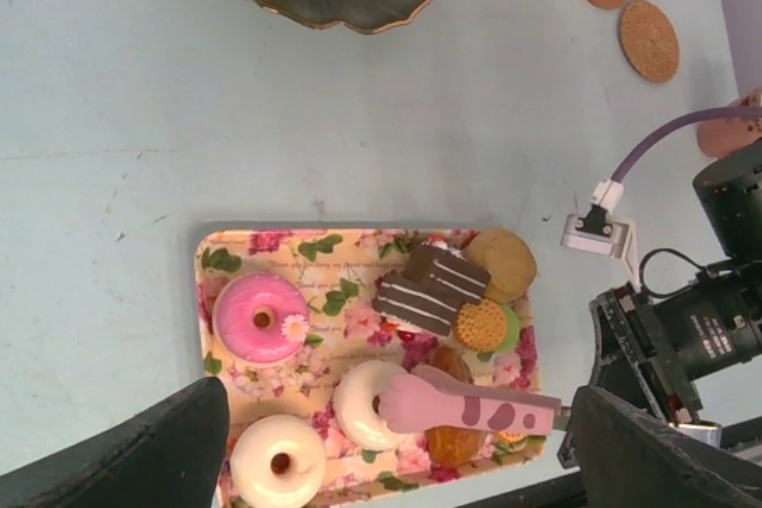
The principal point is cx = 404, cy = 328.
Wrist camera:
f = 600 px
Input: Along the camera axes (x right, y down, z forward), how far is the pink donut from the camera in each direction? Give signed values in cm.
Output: (-10.4, -1.1, 44.1)
